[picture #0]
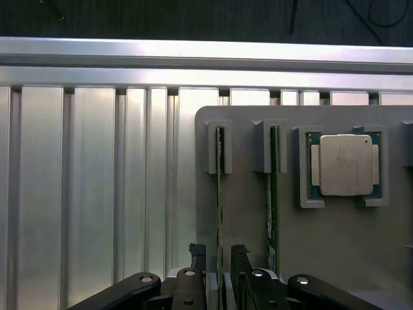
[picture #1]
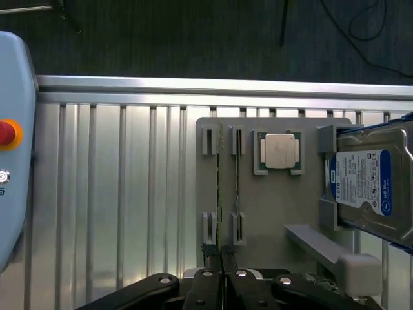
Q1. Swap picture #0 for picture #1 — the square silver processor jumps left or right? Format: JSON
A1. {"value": "left"}

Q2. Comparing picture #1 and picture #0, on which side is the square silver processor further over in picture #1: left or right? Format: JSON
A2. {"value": "left"}

